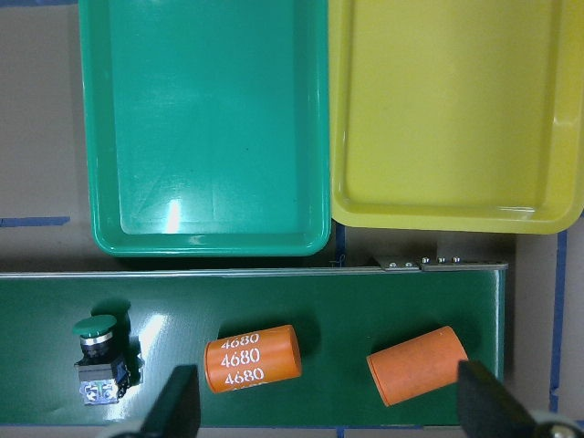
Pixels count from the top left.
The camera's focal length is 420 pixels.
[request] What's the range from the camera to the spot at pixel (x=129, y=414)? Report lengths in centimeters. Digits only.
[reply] 42.1
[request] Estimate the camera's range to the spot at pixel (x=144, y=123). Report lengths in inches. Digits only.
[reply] 17.9
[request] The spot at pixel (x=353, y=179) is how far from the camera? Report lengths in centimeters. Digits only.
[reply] 45.4
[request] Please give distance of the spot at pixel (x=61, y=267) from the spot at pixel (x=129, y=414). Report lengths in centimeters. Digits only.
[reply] 18.0
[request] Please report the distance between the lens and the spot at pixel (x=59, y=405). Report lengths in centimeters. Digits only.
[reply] 42.4
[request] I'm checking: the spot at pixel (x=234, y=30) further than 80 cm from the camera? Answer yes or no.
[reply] No.
